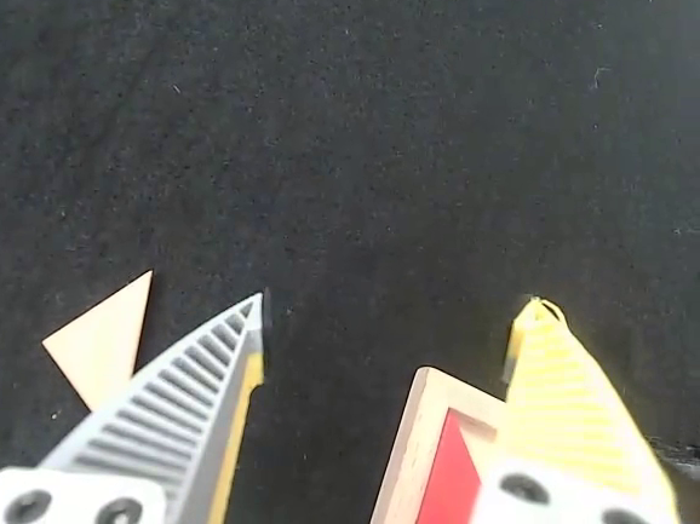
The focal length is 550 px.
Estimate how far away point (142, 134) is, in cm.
18.3
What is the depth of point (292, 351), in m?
0.177
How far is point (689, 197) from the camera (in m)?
0.257
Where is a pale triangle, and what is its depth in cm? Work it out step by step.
Pixel: (108, 335)
Edges: (95, 306), (134, 364)
Apparent size = √((134 − 95)² + (364 − 306)²) = 70 px
Actual size ≈ 2.0 cm
Distance from the camera = focal length × actual size ÷ apparent size = 550 × 2.0 ÷ 70 = 15.7 cm
